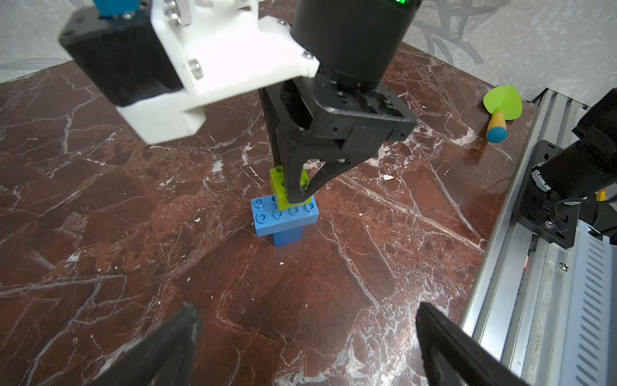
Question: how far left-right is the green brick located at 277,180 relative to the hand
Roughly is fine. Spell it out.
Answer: three centimetres left

